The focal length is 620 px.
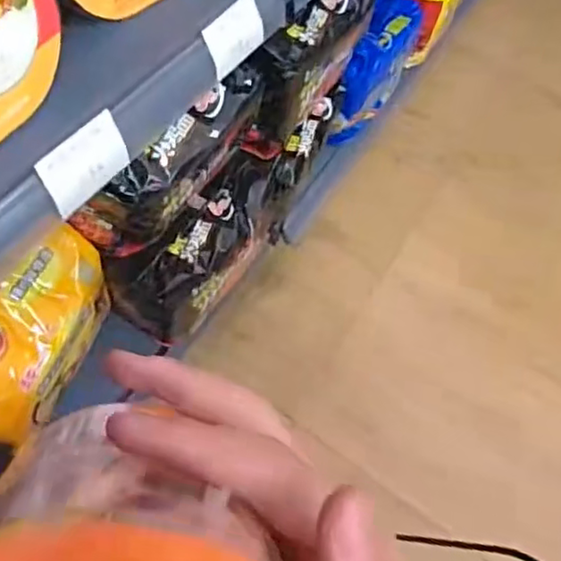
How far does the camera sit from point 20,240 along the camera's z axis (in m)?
0.389

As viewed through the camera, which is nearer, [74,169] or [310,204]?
[74,169]

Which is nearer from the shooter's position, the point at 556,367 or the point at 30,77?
the point at 30,77

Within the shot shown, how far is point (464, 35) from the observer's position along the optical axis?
1.373m

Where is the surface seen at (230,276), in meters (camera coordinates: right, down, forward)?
(-0.060, -0.008, 0.718)

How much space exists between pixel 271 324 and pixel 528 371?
404mm

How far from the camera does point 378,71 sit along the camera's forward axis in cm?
86.7

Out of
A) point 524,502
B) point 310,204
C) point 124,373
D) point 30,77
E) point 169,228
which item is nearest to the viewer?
point 124,373

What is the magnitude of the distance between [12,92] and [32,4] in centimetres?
5.7

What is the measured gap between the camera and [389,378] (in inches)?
40.86

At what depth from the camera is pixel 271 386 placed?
1.010m

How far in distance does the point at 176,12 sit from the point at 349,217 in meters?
0.584

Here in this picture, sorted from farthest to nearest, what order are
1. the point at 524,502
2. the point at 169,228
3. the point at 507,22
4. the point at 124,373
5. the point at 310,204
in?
the point at 507,22 → the point at 524,502 → the point at 310,204 → the point at 169,228 → the point at 124,373

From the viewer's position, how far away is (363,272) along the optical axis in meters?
1.018

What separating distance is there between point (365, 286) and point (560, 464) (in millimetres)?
389

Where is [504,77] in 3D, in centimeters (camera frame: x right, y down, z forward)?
(47.2, -43.7, 132.3)

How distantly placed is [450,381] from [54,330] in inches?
26.16

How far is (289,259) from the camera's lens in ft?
3.322

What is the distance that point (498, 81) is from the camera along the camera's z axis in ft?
4.347

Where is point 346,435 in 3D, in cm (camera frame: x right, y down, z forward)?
(9.9, 23.8, 102.5)

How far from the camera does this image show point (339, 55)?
68.9 centimetres

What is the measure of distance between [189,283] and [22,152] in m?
0.277

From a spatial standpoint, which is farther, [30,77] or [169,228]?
[169,228]
